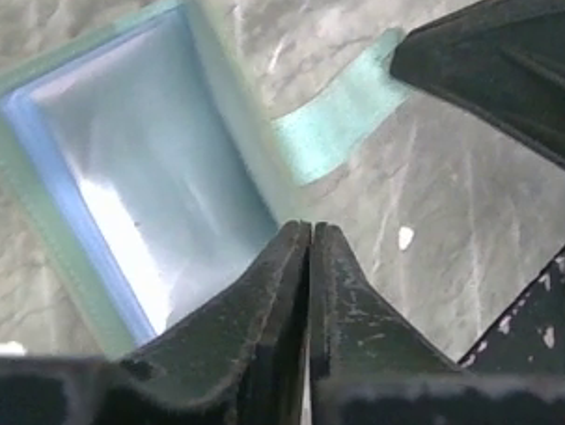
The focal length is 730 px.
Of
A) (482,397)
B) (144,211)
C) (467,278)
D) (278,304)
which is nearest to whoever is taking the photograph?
(482,397)

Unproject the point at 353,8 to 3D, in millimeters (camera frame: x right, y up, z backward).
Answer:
(30, 87, -306)

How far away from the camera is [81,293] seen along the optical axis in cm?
24.4

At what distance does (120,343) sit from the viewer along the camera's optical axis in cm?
25.3

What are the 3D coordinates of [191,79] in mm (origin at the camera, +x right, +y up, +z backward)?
(-32, 48, -262)

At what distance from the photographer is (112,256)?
25.0 cm

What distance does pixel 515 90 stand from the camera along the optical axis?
0.690 feet

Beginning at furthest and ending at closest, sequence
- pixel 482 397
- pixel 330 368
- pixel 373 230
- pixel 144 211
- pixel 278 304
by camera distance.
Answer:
1. pixel 373 230
2. pixel 144 211
3. pixel 278 304
4. pixel 330 368
5. pixel 482 397

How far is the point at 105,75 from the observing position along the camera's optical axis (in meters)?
0.24

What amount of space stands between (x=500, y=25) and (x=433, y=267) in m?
0.16

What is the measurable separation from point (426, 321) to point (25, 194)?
192 millimetres

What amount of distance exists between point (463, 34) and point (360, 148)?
10.9 cm

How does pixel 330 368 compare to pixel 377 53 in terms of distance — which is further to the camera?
pixel 377 53

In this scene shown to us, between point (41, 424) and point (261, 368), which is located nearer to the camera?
point (41, 424)

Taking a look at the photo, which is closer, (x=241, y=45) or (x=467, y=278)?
(x=241, y=45)

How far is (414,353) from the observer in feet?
0.27

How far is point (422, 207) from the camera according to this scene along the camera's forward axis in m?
0.34

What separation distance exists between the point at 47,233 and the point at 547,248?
0.27 m

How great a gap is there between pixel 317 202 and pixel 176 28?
0.09m

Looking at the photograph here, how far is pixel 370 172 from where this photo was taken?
0.32 metres

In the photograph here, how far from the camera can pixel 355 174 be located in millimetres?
311

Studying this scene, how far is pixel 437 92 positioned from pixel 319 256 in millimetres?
118

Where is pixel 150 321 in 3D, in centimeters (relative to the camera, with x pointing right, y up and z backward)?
(-4.5, -3.7, -25.9)
